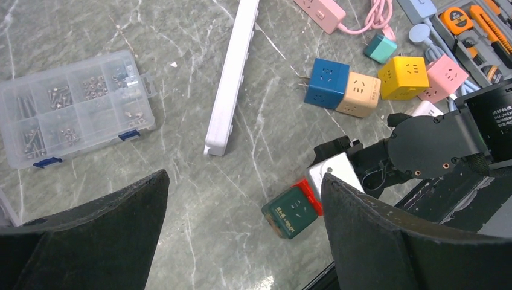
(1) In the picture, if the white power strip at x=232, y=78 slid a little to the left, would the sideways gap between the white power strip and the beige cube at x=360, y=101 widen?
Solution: yes
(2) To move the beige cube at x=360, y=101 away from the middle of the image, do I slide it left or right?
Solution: right
